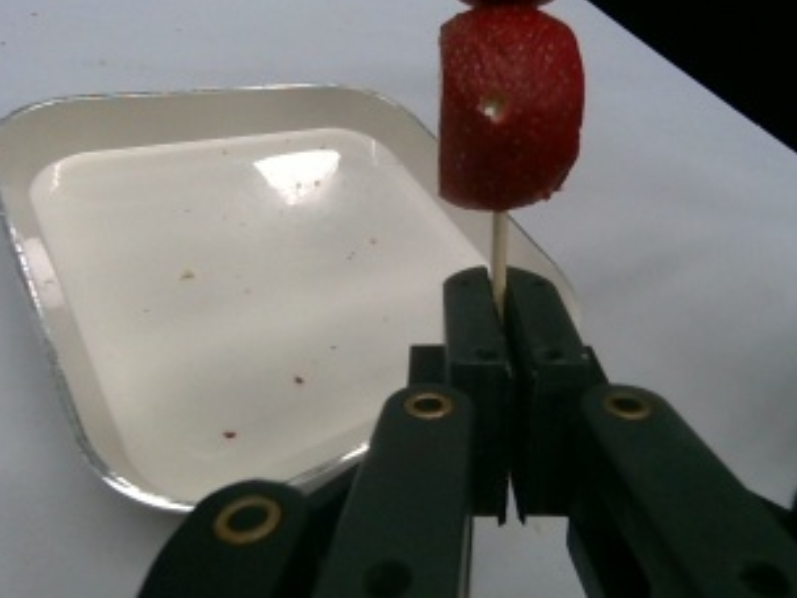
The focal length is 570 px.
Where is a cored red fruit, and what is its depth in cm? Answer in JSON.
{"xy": [515, 79], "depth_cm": 8.0}
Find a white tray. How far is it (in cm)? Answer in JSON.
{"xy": [239, 239], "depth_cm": 18.7}
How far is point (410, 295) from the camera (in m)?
0.196
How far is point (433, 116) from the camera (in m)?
0.289
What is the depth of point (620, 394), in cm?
7.3
